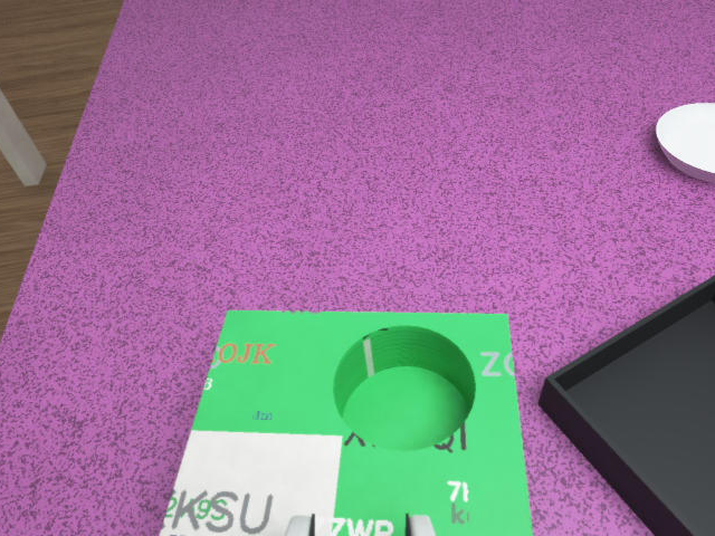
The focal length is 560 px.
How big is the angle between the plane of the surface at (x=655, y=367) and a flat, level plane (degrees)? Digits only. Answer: 0
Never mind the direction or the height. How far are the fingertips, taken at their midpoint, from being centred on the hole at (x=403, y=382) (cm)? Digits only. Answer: 5.6
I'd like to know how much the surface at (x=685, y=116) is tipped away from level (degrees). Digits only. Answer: 57
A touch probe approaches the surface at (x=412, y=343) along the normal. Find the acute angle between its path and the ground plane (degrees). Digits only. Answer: 0
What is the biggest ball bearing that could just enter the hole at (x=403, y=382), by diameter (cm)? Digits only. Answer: 5.0
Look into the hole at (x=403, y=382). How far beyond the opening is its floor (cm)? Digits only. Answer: 2.9
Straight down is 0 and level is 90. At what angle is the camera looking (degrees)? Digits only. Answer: 43
